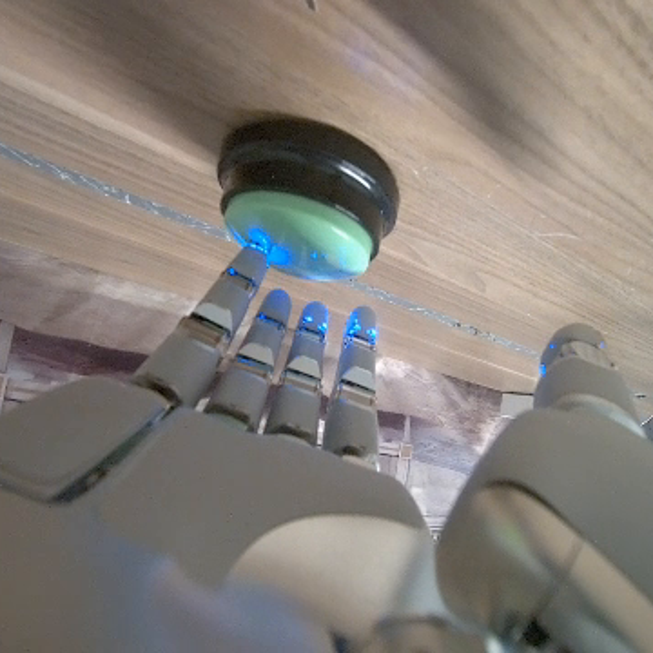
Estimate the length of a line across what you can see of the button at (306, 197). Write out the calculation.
True size ≈ 7.3 cm
Edge pixels: (219, 154), (385, 237)
Size in pixels = √((385 - 219)² + (237 - 154)²) = 186 px
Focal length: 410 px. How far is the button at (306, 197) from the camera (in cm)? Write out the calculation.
Distance = focal length × true size / size in pixels = 410 × 7.3 / 186 = 16.1 cm
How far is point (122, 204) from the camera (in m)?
0.264
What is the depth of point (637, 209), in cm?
16.8
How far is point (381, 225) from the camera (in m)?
0.167
